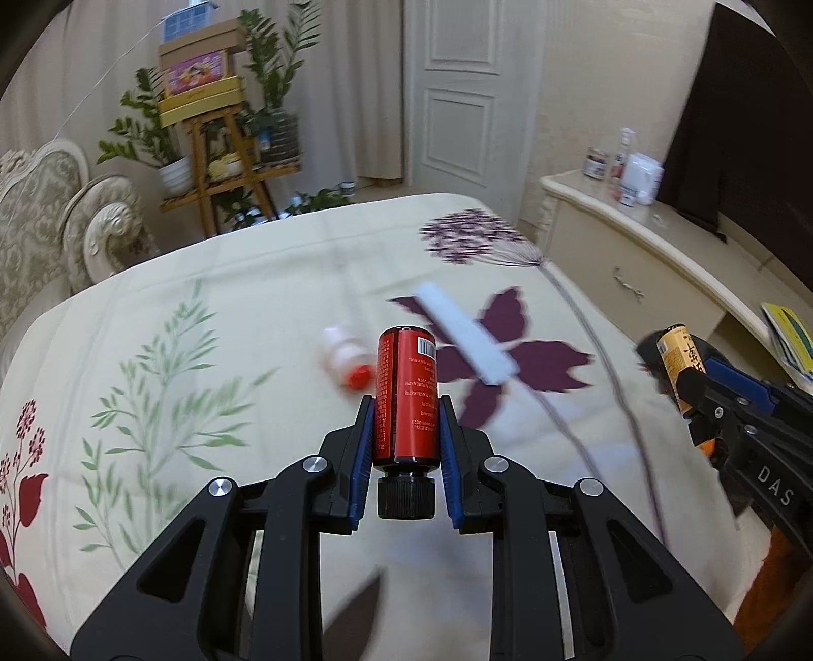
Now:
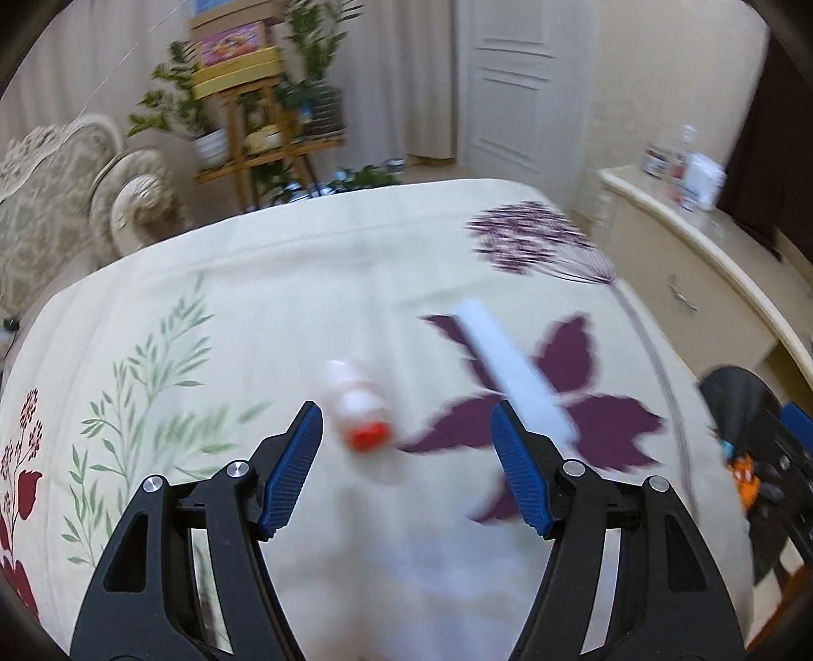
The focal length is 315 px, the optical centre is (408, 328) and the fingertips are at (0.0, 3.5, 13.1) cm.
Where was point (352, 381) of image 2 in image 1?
[345, 337]
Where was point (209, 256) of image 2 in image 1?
[202, 268]
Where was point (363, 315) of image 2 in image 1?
[342, 302]
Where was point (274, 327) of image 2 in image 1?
[272, 316]
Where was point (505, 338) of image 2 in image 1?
[456, 308]
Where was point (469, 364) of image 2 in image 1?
[429, 327]
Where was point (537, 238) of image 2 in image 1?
[477, 237]
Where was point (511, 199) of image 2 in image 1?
[456, 209]
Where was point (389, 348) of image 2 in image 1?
[366, 322]
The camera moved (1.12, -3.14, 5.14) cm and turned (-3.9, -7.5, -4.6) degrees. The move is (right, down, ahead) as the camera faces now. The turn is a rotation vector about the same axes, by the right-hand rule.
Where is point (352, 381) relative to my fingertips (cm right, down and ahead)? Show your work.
Same point in image 1: (345, 337)
Lens distortion: small
Without the rotation = (345, 337) rotated by (3.9, 7.5, 4.6) degrees = (387, 312)
Disparity in y = 312 - 381 = -69 px
Pixels from centre = 312 - 328 = -16 px
Depth = (focal length × move down - pixels from centre × move ahead) / disparity = (315 × (-3.14) - (-16) × 5.14) / (-69) = (-989.1 - (-82.24)) / (-69) = -906.86 / (-69) = 13.1 cm
Right of the camera = (x - centre x) × depth / focal length = (352 - 408) × 13.1 / 315 = -2.3 cm
Down from the camera = (y - centre y) × depth / focal length = (381 - 328) × 13.1 / 315 = 2.2 cm
Offset = (right, down, depth) - fingertips = (-2.3, 2.2, 13.1) - (0.0, 3.5, 13.1) = (-2.3, -1.3, 0.0) cm
Between the fingers? maybe
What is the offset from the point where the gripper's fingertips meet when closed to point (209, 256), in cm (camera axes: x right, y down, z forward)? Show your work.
Same point in image 1: (202, 268)
Lens distortion: too large to triangulate
Depth by eye ≈ 24.4 cm
Right of the camera ≈ -18.5 cm
Down from the camera ≈ -6.7 cm
Offset = (right, down, depth) - fingertips = (-18.5, -6.7, 24.4) - (0.0, 3.5, 13.1) = (-18.5, -10.2, 11.3) cm
Between the fingers? no
